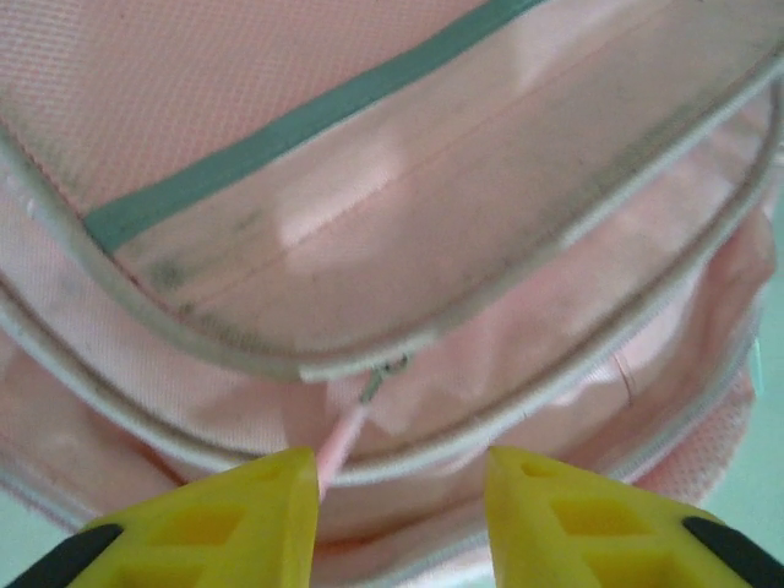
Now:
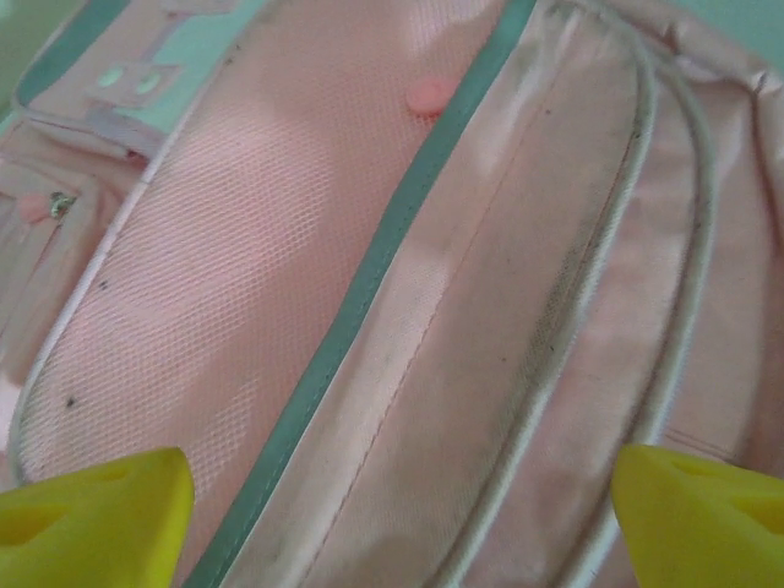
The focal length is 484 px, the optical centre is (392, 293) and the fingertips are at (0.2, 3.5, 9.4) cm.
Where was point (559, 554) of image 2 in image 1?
[501, 388]
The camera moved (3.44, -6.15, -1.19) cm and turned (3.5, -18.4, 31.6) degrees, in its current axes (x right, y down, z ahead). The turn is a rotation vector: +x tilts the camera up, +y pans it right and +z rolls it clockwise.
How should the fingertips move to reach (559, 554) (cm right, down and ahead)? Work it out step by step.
Same point in image 1: (501, 388)
Lens distortion: small
Without the rotation = (501, 388) rotated by (-3.5, 18.4, -31.6) degrees = (729, 305)
Shift in y = 305 - 554 = -249 px
Pixels from centre = 305 - 293 = 12 px
Depth = (focal length * move down - pixels from centre * move ahead) / shift = (484 * (-6.15) - 12 * (-1.19)) / (-249) = (-2976.6 - (-14.28)) / (-249) = -2962.32 / (-249) = 11.9 cm
Right of the camera = (x - centre x) * depth / focal length = (559 - 392) * 11.9 / 484 = 4.1 cm
Down from the camera = (y - centre y) * depth / focal length = (554 - 293) * 11.9 / 484 = 6.4 cm
Offset = (right, down, depth) - fingertips = (4.1, 6.4, 11.9) - (0.2, 3.5, 9.4) = (3.9, 2.9, 2.5) cm
Would the fingertips close on that exact spot? no
